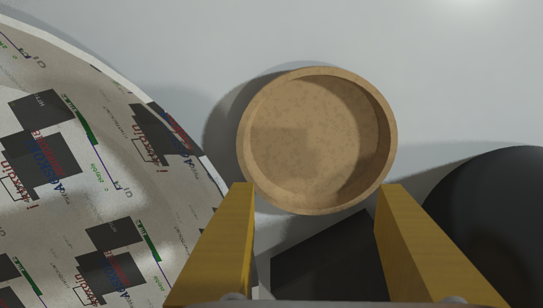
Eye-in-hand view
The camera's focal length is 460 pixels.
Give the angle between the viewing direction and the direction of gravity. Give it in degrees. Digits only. 25
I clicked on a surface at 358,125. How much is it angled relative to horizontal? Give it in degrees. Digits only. 0
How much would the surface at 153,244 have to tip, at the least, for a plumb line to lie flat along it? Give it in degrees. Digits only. 90
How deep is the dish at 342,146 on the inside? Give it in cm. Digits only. 0.6
